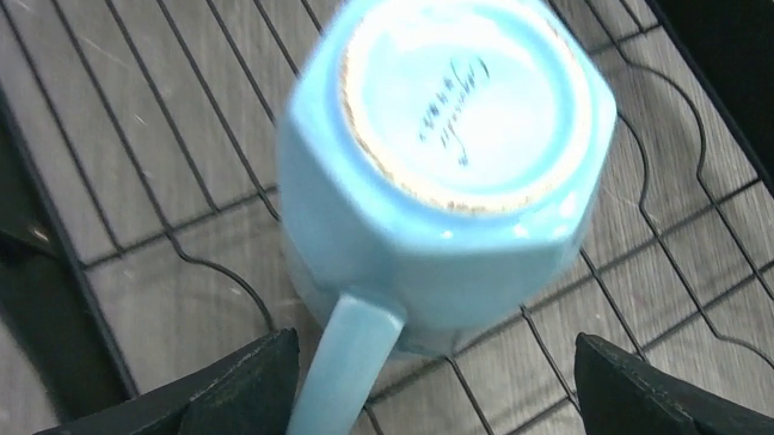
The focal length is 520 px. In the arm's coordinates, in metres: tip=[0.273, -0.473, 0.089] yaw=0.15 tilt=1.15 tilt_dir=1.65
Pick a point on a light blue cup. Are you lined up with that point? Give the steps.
Light blue cup: pixel (446, 128)
Going straight down, the gripper lands at: (435, 342)
Error right in the picture ≈ -0.007 m, ignoring height (the point only appears right of the landing spot because of the viewpoint)
Error up in the picture ≈ 0.028 m
Picture right, in the arm's axes = (cos(yaw), sin(yaw)) = (cos(0.15), sin(0.15)) = (0.989, 0.149)
Picture up, in the arm's axes = (-sin(yaw), cos(yaw)) = (-0.149, 0.989)
Move = error right × picture right + error up × picture up = -0.007 × (0.989, 0.149) + 0.028 × (-0.149, 0.989) = (-0.011, 0.027) m
Goal = tip + move = (0.273, -0.473) + (-0.011, 0.027) = (0.262, -0.446) m
Length of the move = √((-0.011)² + 0.027²) = 0.029 m
Lined up (within 0.02 m)? 0.029 ≥ 0.02, so no
